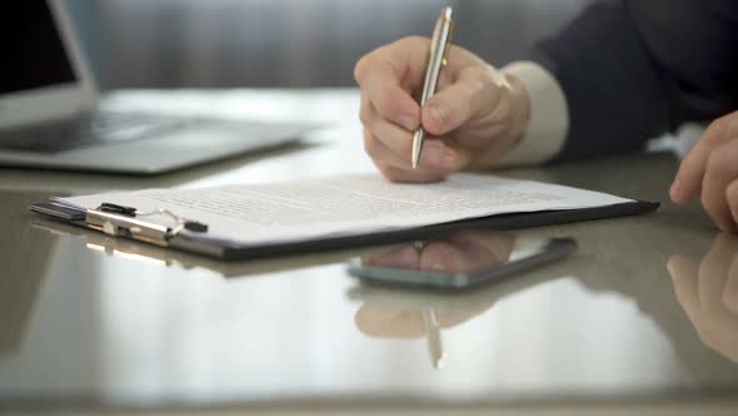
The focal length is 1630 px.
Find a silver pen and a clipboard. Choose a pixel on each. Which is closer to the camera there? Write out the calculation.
Silver pen: at (434, 70), depth ≈ 118.1 cm
Clipboard: at (239, 251), depth ≈ 92.3 cm
Depths: 92.3 < 118.1
Answer: clipboard
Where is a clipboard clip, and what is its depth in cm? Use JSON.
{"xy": [139, 226], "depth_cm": 97.2}
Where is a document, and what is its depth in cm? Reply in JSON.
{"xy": [349, 203], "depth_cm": 104.7}
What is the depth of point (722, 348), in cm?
77.8
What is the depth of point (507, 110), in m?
1.290
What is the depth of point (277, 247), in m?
0.932
